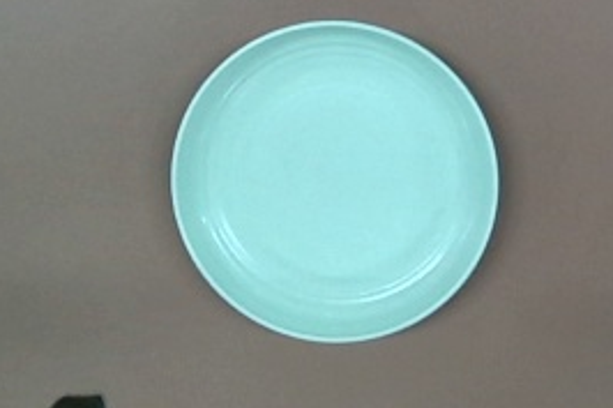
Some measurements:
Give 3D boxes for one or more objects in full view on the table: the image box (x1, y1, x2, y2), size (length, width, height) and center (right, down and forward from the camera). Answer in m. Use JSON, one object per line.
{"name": "turquoise plate", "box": [171, 21, 498, 343], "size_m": [0.195, 0.195, 0.018], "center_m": [0.018, -0.013, 0.563]}

